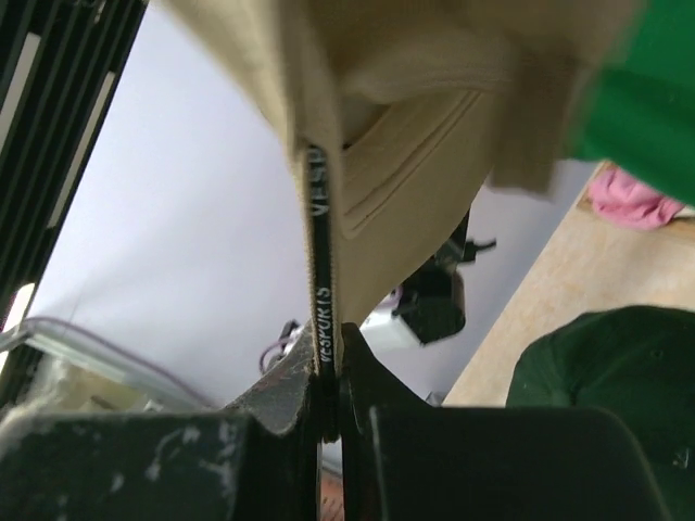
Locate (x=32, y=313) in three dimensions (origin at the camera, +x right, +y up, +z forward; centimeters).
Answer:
(-72.3, -11.2, 96.4)

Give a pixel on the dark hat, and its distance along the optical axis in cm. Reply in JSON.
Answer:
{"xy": [608, 380], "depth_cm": 28.0}

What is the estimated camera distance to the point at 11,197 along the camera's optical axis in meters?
2.310

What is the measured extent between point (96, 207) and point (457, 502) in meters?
1.031

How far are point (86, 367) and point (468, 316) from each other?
886mm

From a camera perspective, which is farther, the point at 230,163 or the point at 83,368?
the point at 83,368

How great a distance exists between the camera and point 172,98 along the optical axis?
0.837 meters

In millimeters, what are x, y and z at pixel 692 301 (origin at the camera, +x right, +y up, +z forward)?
(423, -45, 515)

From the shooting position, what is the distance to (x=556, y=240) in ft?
2.776

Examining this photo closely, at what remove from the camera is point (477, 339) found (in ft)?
3.284

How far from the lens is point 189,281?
3.082 feet

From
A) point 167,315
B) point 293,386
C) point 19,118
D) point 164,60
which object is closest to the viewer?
point 293,386

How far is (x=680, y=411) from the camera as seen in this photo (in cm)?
25.6

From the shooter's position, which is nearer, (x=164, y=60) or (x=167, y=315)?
(x=164, y=60)

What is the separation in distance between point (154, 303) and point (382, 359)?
543 mm

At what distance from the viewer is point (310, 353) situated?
0.105 metres

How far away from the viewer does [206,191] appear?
2.908ft

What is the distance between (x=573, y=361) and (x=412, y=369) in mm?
753
